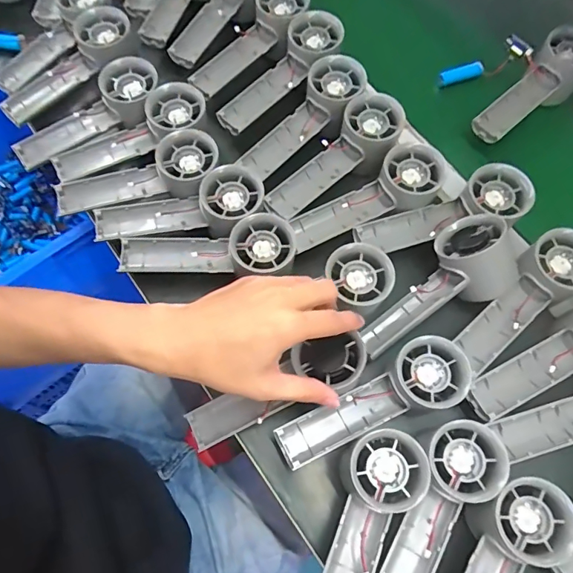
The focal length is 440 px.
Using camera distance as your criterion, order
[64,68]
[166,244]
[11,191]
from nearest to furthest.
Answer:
[166,244], [64,68], [11,191]

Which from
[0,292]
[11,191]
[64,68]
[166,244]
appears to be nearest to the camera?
[0,292]

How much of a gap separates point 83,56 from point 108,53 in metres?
0.03

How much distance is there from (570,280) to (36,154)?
508 millimetres

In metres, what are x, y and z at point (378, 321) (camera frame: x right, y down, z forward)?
(0.083, 0.034, 0.410)

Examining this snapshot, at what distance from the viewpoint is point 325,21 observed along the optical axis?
0.48m

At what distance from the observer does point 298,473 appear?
0.36m

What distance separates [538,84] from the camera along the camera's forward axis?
1.658 feet

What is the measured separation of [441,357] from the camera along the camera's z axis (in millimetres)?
360

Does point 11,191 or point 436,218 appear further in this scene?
point 11,191

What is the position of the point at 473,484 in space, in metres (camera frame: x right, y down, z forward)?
(0.138, 0.148, 0.326)

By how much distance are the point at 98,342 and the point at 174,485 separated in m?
0.31

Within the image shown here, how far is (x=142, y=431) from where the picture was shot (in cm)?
52.5

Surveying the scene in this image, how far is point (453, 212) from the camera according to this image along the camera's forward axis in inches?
17.15

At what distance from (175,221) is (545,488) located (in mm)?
371

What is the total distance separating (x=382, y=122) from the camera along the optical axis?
452 millimetres

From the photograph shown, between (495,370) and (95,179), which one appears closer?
(495,370)

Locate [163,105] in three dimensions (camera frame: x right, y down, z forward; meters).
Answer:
(-0.120, -0.173, 0.437)

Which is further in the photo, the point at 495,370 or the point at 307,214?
the point at 307,214

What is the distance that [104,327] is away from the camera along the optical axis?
307 mm

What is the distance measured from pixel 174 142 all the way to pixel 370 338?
0.845ft

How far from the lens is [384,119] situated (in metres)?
0.45

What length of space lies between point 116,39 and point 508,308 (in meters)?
0.47
